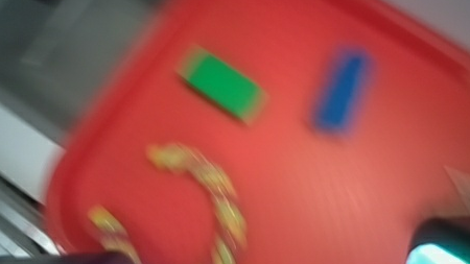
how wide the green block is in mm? About 31 millimetres.
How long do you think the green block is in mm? About 63 millimetres.
